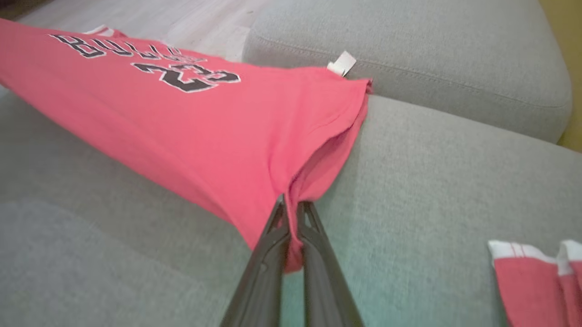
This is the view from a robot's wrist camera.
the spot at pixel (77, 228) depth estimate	155 millimetres
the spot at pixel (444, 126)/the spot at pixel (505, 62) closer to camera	the spot at pixel (444, 126)
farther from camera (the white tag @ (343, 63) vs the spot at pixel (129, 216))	the white tag @ (343, 63)
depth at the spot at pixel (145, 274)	139 millimetres
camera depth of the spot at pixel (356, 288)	135 millimetres
